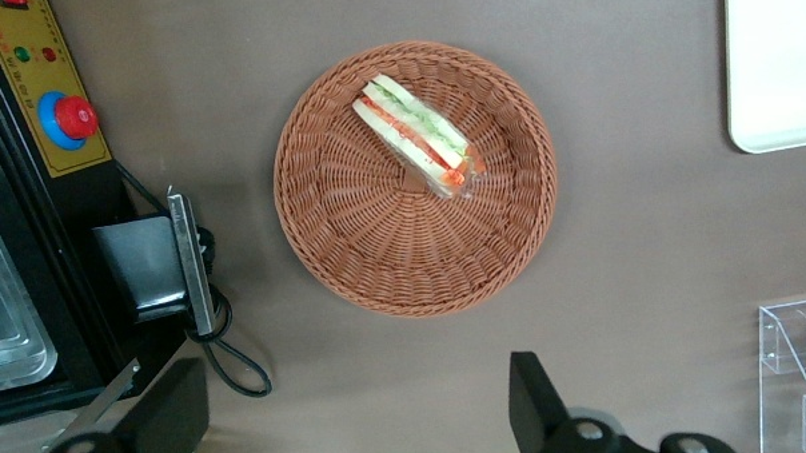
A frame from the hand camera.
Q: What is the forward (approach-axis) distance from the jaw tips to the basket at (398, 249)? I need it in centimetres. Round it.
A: 43 centimeters
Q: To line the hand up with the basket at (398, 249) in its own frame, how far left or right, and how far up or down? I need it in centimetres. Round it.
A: 2 centimeters left / 9 centimeters down
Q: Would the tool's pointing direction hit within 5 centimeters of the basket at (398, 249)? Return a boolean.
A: false
